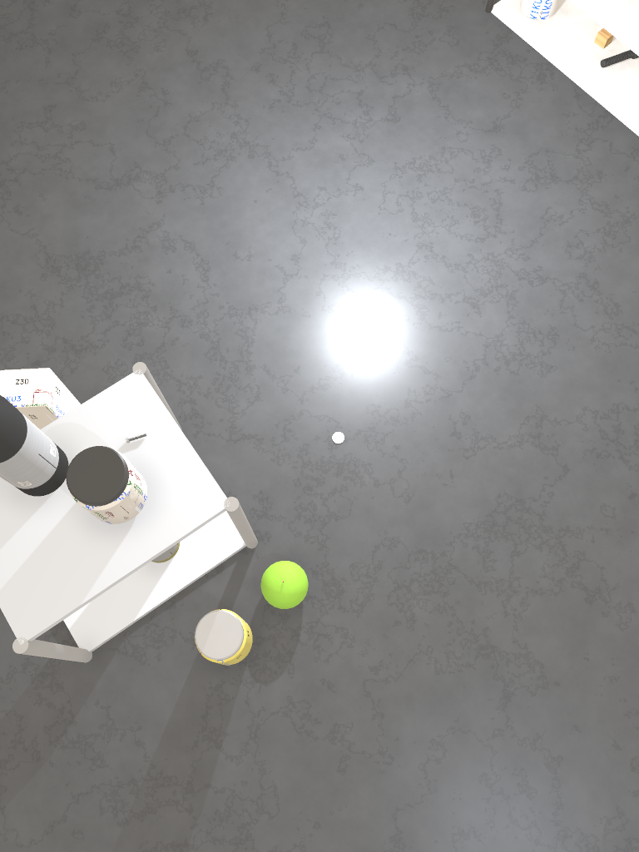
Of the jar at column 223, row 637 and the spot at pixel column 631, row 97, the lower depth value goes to the jar at column 223, row 637.
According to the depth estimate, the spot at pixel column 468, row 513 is 1.28 metres from the camera.
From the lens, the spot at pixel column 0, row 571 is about 0.99 metres away.
